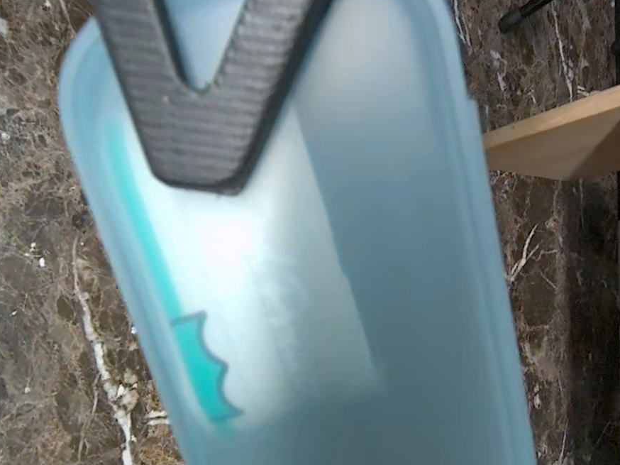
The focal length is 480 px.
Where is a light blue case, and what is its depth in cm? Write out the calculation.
Position in the image: (316, 295)
Endpoints: (156, 382), (506, 290)
Apparent size = sqrt((506 - 156)^2 + (382 - 290)^2) = 362 px
Physical size: about 7.3 cm
Depth = focal length * physical size / apparent size = 480 * 7.3 / 362 = 9.7 cm
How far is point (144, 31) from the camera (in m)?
0.080
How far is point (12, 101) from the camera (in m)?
0.316
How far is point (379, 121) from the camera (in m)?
0.090
